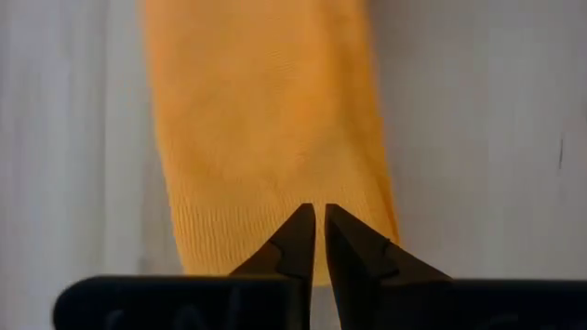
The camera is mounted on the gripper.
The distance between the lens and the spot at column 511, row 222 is 14 cm.
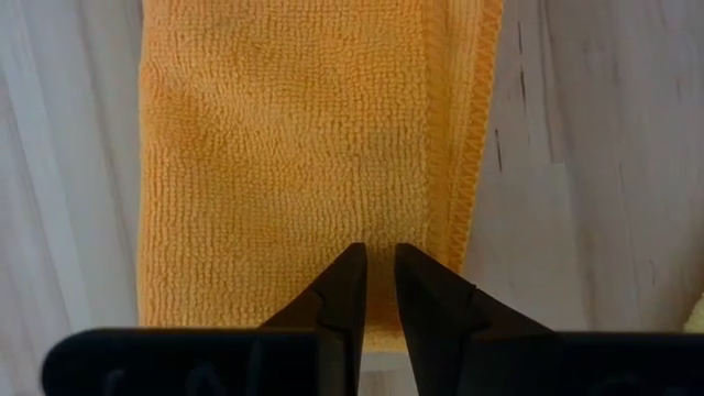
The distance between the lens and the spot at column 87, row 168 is 13 cm.
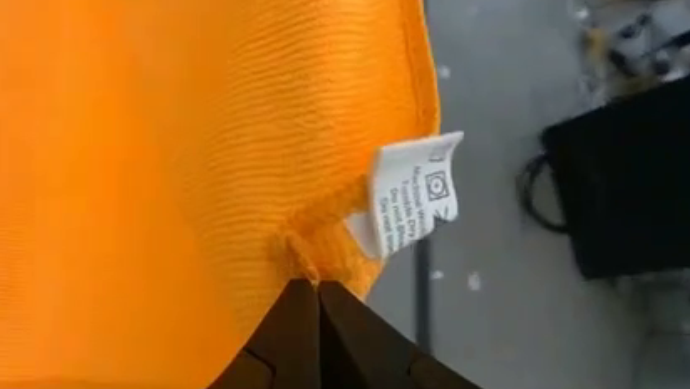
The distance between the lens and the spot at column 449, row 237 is 172 cm.
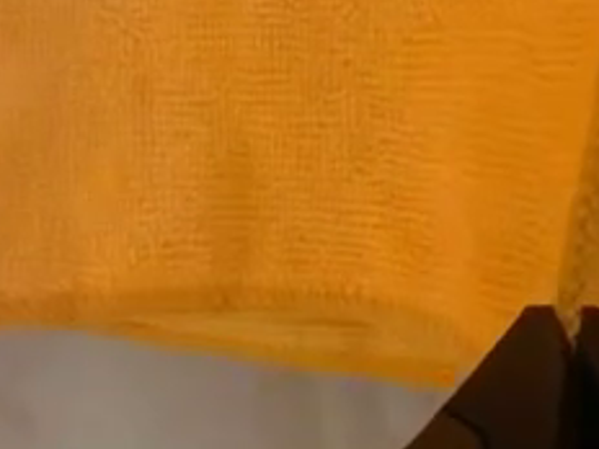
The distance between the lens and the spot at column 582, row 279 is 13 cm.
